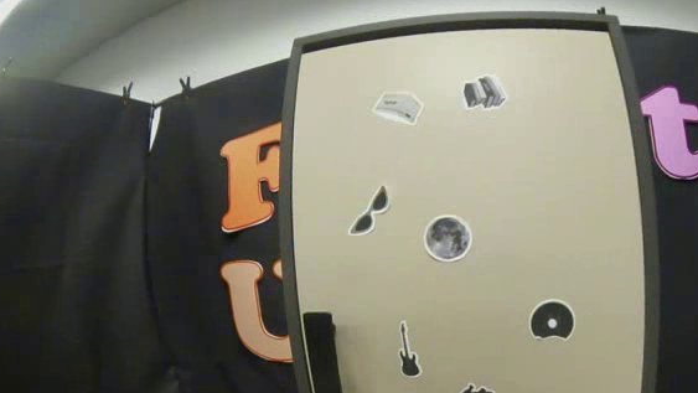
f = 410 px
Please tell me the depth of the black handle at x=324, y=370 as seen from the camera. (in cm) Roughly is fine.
30
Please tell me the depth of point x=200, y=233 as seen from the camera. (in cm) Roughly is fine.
111
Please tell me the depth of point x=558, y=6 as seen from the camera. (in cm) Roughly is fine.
100
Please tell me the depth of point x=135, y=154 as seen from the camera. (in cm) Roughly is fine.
120
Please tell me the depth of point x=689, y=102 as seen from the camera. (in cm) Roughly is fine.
73
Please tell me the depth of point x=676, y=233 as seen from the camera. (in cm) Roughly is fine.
70
